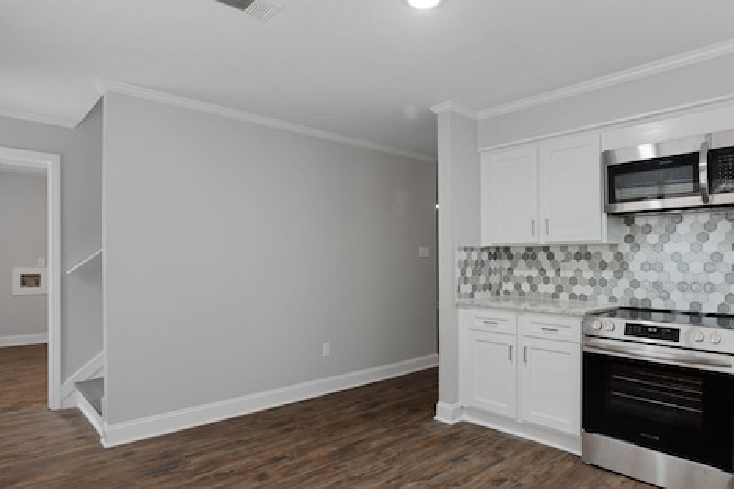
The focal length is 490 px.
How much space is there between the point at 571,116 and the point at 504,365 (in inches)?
73.3

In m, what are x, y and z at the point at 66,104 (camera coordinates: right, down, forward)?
(-2.35, -1.10, 4.09)

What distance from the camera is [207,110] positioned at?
4033mm

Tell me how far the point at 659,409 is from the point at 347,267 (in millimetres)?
3015

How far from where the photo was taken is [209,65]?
325 cm

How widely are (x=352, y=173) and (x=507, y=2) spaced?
2789mm

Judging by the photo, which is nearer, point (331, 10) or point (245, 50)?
point (331, 10)

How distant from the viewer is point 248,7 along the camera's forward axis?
2.52m

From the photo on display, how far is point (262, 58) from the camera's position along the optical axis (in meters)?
3.14

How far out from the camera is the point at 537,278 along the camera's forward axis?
3999 millimetres

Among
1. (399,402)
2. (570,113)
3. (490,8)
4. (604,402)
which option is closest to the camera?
(490,8)

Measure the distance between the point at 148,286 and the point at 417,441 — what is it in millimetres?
2251

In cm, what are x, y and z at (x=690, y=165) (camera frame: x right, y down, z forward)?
(194, -47, 286)

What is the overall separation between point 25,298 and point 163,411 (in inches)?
214

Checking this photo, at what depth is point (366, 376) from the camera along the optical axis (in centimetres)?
501

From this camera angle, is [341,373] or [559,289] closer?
[559,289]

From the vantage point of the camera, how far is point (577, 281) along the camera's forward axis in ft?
12.3

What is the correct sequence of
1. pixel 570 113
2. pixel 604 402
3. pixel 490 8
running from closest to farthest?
1. pixel 490 8
2. pixel 604 402
3. pixel 570 113

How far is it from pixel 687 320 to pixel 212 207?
3.43 metres

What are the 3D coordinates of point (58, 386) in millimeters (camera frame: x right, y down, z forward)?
(-2634, 1225, 4388)

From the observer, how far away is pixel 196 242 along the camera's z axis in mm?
3961

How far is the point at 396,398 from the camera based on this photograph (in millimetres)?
4458

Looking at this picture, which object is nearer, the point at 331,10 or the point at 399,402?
the point at 331,10
